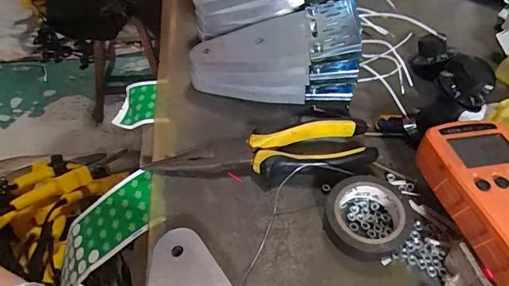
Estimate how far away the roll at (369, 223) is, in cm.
29.7
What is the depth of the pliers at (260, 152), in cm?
33.7
